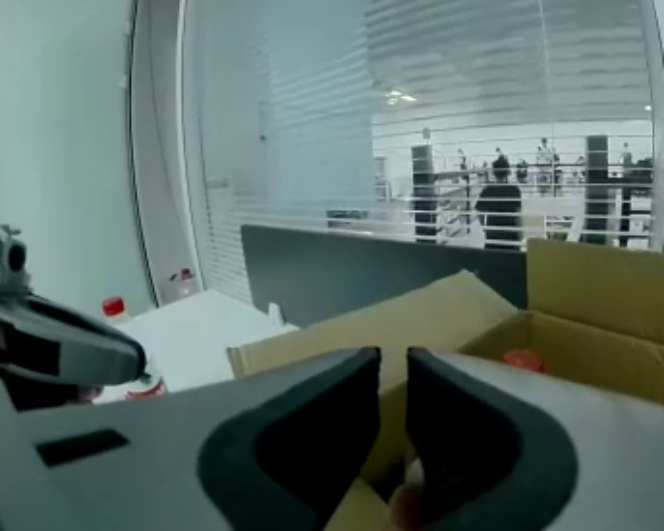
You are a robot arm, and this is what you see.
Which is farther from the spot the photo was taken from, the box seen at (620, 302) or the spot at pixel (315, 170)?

the spot at pixel (315, 170)

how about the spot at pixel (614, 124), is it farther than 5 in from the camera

yes

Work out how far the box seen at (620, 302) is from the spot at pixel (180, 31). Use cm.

about 136.9 cm

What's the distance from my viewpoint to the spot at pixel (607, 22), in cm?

about 19.2 cm

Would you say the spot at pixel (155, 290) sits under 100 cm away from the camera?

no

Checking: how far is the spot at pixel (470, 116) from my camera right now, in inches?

about 15.1 in

